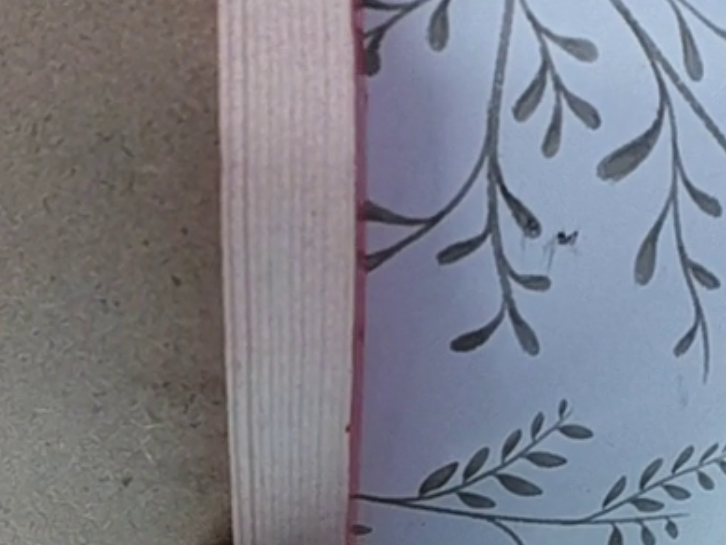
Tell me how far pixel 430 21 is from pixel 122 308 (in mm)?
61

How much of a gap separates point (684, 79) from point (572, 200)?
1.01 inches

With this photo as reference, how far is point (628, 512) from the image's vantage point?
96 millimetres

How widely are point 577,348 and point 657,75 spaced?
0.04 m

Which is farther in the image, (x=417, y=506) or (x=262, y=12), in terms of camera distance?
(x=417, y=506)

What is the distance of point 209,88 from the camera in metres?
0.09

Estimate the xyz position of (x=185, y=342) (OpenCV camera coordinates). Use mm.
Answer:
(-26, 10, 91)

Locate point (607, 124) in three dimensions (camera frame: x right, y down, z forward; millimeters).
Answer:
(36, -21, 86)

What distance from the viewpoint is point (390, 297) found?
3.63 inches

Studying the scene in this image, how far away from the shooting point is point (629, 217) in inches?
3.46

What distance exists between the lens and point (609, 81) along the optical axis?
85 millimetres

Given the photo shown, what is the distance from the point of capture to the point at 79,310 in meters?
0.09

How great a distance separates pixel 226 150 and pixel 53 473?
6.3 cm

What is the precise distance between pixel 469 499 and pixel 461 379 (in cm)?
2.1

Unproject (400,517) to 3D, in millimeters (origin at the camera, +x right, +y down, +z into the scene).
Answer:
(7, 40, 98)

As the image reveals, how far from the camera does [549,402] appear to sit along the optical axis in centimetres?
9.3

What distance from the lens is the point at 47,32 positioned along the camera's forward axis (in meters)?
0.08

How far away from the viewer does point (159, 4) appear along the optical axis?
8.3cm

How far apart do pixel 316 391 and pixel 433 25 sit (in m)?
0.05
